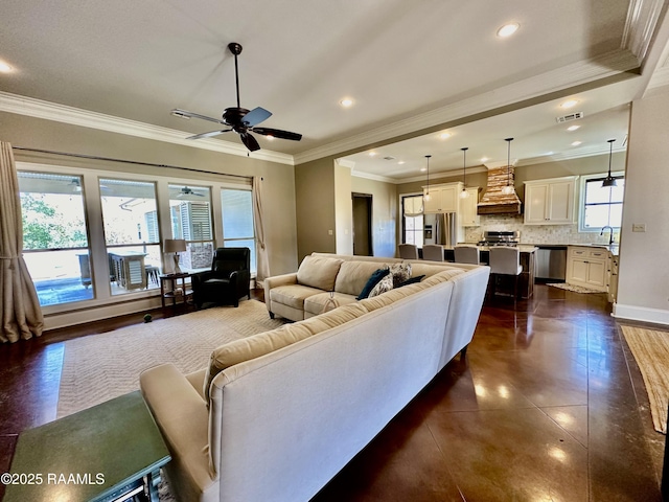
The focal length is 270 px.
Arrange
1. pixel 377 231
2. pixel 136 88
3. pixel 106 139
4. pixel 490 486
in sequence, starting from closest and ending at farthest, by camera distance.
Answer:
pixel 490 486 → pixel 136 88 → pixel 106 139 → pixel 377 231

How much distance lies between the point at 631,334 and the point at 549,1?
11.4 feet

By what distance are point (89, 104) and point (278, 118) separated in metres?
2.44

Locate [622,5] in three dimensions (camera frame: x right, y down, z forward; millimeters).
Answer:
(2257, -1921, 2117)

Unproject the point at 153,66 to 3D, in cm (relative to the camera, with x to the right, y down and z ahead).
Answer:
(-187, -191, 279)

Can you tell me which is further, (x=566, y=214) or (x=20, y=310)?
(x=566, y=214)

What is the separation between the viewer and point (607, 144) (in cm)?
529

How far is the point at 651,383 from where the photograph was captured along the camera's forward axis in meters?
2.15

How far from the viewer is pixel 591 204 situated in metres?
5.80

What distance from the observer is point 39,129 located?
11.5ft

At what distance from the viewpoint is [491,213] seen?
22.7ft

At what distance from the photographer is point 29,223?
3594 millimetres

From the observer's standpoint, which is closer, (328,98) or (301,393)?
(301,393)

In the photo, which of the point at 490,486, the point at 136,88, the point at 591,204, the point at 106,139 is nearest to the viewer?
the point at 490,486

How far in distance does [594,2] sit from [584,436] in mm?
3136

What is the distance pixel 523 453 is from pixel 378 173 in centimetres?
699

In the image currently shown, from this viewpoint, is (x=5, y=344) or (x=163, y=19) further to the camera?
(x=5, y=344)

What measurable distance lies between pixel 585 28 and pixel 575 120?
6.63 ft

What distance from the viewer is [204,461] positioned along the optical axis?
83 centimetres

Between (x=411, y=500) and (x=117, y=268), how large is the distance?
494 centimetres

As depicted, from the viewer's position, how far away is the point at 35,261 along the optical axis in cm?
364

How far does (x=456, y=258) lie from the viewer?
191 inches

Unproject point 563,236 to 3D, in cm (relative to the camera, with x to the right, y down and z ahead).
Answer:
(521, -32, 614)
